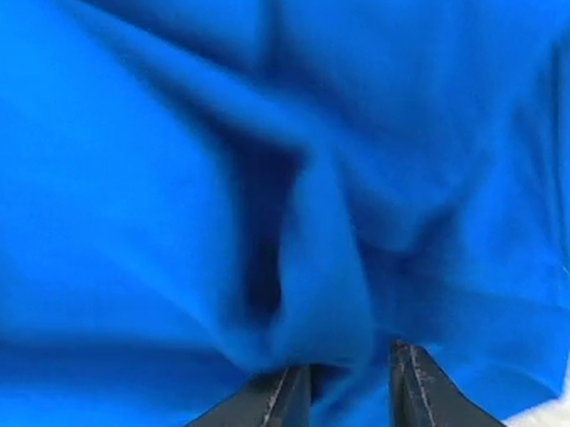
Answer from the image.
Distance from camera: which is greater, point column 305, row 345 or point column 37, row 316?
Point column 37, row 316
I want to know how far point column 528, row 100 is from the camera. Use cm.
13.5 cm
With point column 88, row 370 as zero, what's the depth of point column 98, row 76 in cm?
-2.3 cm
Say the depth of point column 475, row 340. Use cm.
14.6 cm
